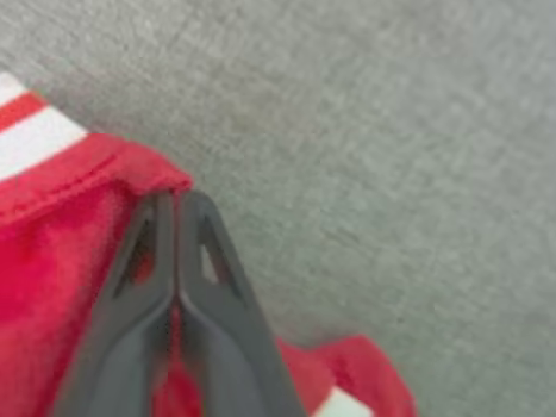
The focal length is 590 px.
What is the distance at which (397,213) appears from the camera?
0.433 feet

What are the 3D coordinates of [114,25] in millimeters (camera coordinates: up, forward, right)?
(37, 110, -32)

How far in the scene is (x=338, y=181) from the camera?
127 mm

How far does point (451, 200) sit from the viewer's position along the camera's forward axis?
135 mm

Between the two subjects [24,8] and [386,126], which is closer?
[24,8]

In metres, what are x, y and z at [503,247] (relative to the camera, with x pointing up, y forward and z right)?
(-0.008, 0.140, 0.049)

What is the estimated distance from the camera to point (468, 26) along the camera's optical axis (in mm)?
132

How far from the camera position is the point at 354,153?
5.02 inches

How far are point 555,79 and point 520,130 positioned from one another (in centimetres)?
1.4

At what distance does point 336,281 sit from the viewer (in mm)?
130

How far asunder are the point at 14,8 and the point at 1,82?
0.050 feet

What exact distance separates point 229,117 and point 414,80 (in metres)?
0.041

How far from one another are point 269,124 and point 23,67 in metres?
0.051

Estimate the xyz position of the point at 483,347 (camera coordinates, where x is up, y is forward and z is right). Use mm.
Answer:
(-31, 142, 45)

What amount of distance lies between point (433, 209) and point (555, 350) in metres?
0.045

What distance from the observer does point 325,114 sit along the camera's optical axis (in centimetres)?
12.5

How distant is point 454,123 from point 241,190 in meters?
0.049

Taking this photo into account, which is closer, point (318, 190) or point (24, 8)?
point (24, 8)

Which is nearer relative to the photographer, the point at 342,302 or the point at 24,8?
the point at 24,8

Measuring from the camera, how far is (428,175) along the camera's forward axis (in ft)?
0.436

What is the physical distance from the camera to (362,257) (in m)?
0.131
